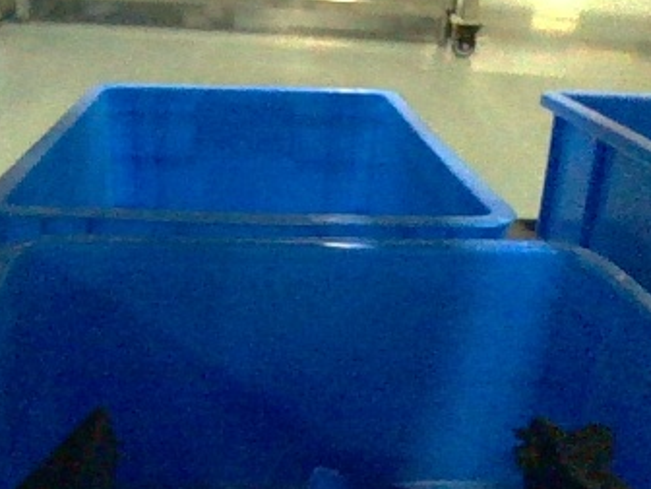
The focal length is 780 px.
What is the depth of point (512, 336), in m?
0.440
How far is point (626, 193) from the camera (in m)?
0.683
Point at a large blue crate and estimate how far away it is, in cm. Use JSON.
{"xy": [144, 162], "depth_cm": 86.0}
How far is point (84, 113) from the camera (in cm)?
71.9
